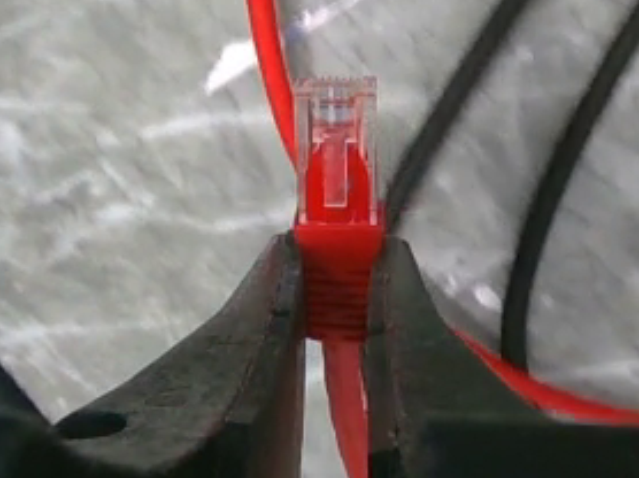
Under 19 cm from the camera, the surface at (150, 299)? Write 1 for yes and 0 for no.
0
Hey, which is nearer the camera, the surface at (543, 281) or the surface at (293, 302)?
surface at (293, 302)
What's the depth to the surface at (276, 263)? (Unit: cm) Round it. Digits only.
13
